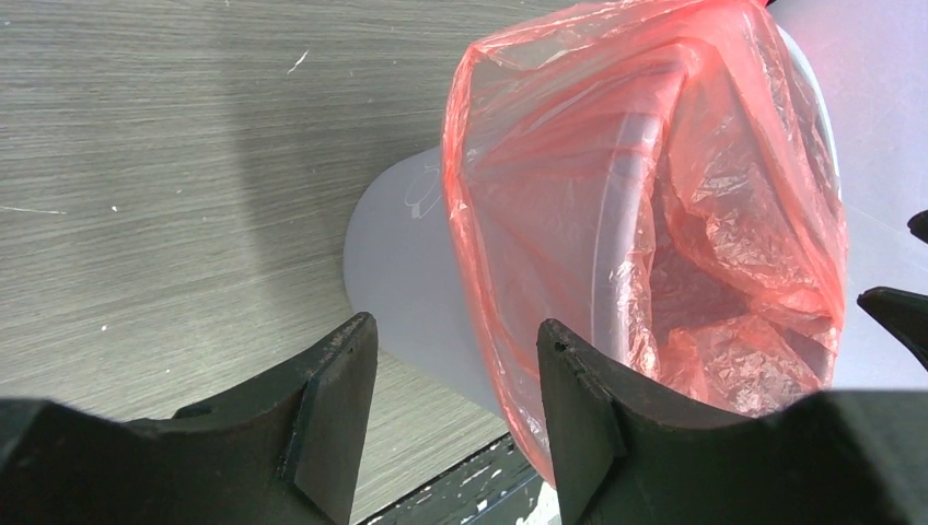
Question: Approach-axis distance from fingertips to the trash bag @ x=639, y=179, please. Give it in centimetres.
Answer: 3.7 cm or so.

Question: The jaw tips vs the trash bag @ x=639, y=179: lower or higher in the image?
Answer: In the image, the jaw tips appear lower than the trash bag @ x=639, y=179.

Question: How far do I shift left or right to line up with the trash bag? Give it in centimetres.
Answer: 5.9 cm to the right, approximately.

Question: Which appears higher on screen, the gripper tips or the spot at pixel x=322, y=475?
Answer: The gripper tips are higher in the frame.

